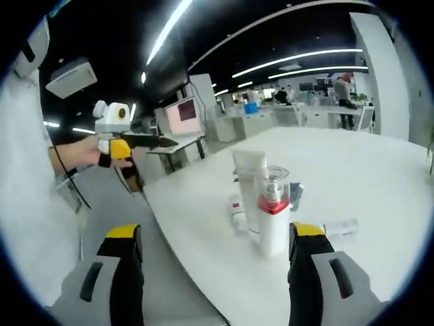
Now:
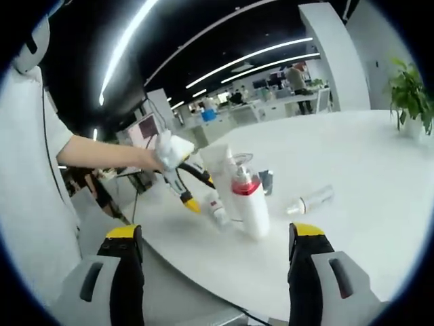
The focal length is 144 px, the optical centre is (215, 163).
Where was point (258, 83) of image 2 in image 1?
[305, 85]
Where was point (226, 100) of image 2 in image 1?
[270, 96]
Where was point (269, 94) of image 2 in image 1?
[314, 99]
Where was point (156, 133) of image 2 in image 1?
[195, 117]
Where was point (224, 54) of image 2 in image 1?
[273, 50]
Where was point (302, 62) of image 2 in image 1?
[349, 73]
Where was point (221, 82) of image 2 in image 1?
[268, 77]
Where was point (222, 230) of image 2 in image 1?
[237, 236]
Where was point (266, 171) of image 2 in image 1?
[297, 184]
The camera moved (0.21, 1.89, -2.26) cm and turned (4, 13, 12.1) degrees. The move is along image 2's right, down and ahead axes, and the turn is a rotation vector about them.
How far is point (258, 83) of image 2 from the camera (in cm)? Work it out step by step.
In image 1: (305, 85)
Lens distortion: too large to triangulate
Depth by eye ≈ 521.6 cm
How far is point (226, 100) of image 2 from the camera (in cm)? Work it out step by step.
In image 1: (270, 96)
Lens distortion: too large to triangulate
Depth by eye ≈ 583.7 cm
